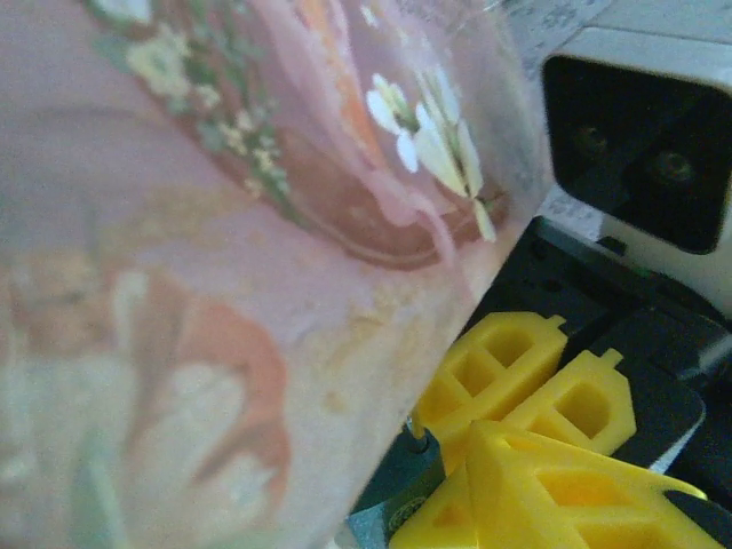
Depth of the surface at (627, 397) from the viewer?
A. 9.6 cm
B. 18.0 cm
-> A. 9.6 cm
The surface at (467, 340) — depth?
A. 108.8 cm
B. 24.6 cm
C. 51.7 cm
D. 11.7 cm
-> D. 11.7 cm
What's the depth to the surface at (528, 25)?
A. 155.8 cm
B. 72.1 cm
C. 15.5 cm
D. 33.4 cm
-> B. 72.1 cm
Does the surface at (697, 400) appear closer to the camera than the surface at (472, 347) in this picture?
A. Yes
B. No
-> A. Yes
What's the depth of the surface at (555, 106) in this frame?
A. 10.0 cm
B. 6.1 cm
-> A. 10.0 cm
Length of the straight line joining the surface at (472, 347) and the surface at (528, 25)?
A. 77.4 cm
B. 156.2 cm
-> A. 77.4 cm
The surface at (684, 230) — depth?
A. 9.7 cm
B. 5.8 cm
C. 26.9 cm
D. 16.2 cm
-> A. 9.7 cm
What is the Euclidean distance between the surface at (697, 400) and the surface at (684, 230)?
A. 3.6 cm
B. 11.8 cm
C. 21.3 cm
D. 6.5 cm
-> A. 3.6 cm
